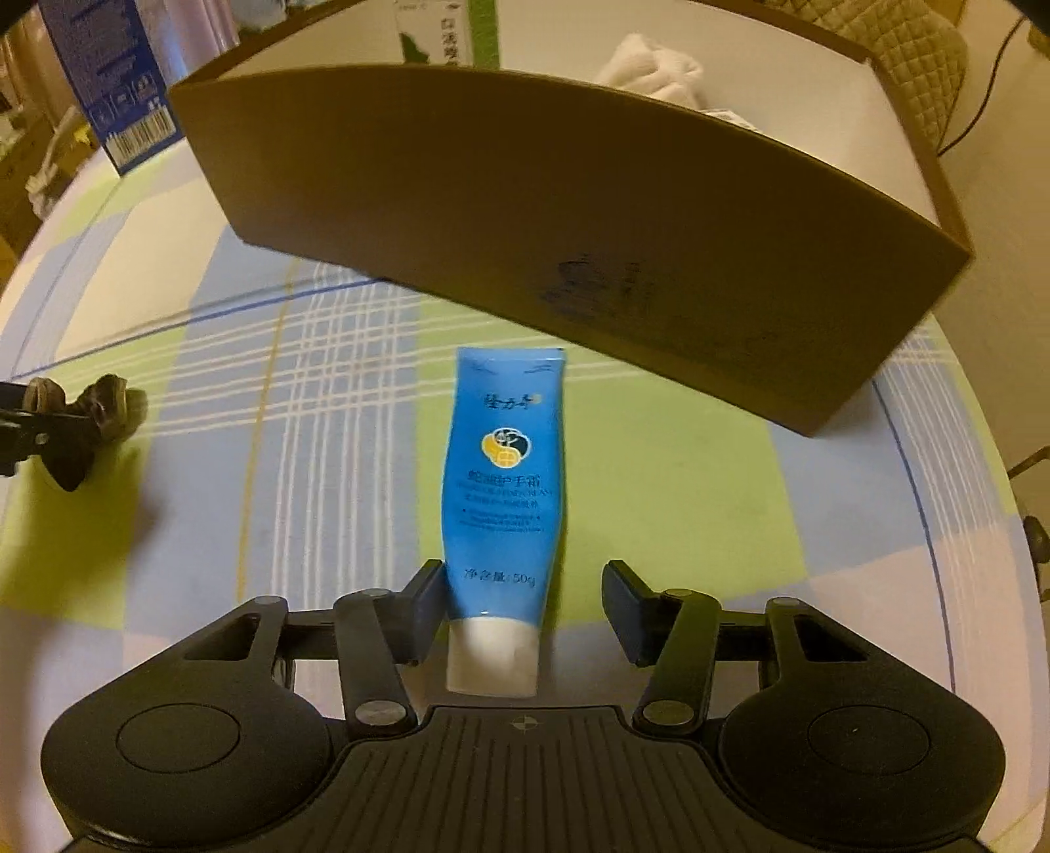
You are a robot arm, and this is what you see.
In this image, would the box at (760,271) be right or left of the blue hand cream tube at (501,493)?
Right
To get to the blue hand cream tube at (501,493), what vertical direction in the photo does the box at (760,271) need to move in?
Down
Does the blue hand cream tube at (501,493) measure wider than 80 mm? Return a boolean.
False
